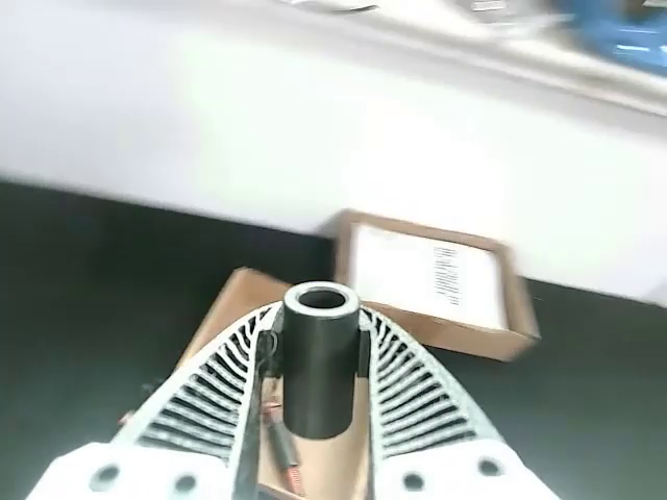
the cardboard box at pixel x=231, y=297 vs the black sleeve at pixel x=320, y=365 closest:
The black sleeve
